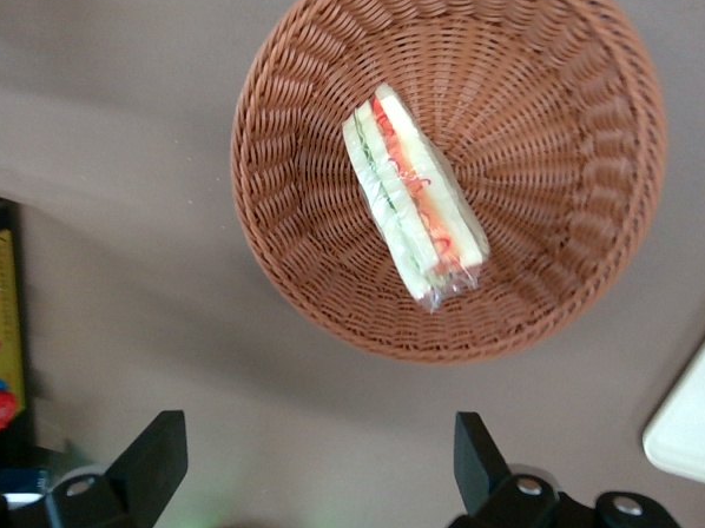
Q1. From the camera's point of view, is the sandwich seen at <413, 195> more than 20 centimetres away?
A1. Yes.

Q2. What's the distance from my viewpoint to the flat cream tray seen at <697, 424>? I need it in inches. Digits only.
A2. 16.1

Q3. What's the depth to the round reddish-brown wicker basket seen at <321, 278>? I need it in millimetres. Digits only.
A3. 388

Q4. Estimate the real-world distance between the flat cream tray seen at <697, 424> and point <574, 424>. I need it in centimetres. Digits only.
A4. 10.4

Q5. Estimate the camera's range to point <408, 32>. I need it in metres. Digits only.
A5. 0.322

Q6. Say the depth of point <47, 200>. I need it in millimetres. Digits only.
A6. 435

